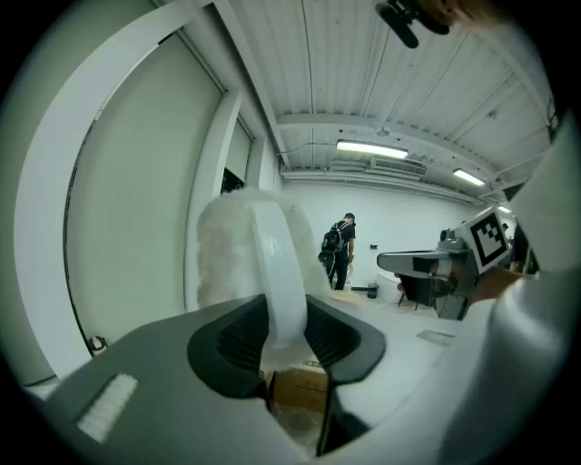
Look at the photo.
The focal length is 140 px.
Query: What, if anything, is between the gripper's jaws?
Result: The gripper appears to be holding a curved white piece attached to something fluffy and off-white.
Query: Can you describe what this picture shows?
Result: A fisheye view from a gripper shows its dark jaws around a curved white object with a fluffy, pale part behind it, in a white room where a person with a backpack stands in the background.
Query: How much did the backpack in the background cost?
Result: The photo gives no way to tell what the backpack cost.
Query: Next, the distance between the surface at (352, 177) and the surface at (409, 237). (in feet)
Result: roughly 7.0 feet
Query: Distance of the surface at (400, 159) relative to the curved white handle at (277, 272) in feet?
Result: roughly 10.7 feet
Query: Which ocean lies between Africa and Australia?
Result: The Indian Ocean lies between Africa and Australia.
